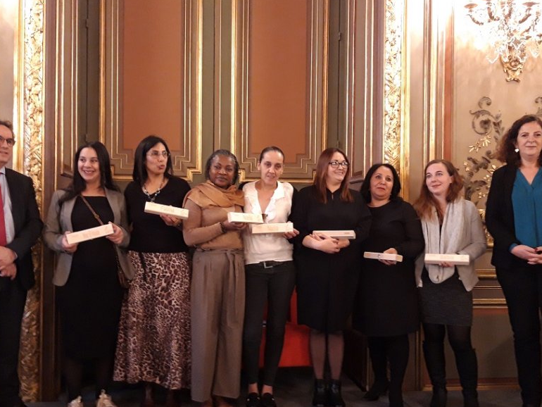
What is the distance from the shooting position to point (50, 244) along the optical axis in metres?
3.02

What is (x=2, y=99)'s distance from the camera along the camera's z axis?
133 inches

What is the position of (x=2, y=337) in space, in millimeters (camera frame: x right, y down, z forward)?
(-1419, 709, 2931)

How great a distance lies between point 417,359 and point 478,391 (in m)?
0.46

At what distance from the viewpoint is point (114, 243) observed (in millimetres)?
3087

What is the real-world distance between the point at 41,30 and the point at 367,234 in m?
2.29

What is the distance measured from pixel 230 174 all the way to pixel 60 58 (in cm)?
134

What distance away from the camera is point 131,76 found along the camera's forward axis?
14.0 feet

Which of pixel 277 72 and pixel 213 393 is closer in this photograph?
pixel 213 393

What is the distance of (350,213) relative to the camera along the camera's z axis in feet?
10.5

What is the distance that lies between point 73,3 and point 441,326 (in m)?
3.01

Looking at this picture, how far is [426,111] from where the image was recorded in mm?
3745

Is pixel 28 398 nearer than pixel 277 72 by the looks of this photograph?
Yes

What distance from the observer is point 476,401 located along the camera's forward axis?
323 cm

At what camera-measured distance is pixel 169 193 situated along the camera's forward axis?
10.4ft

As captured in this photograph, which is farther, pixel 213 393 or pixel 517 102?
pixel 517 102

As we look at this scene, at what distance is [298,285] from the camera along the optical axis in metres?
3.25

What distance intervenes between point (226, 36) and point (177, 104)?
654 mm

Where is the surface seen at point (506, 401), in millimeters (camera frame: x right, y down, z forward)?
(1442, 1211, 3515)

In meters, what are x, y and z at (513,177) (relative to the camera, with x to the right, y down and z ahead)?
(1.32, -0.14, 3.15)

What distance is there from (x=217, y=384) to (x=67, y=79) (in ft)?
6.76
